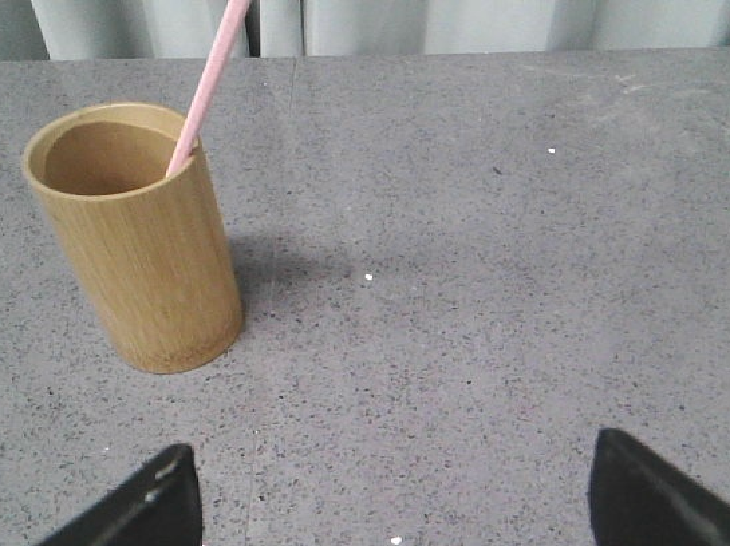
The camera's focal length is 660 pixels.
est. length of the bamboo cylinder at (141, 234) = 14.8 centimetres
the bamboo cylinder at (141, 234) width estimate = 7.5 centimetres
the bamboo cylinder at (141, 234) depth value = 30.3 centimetres
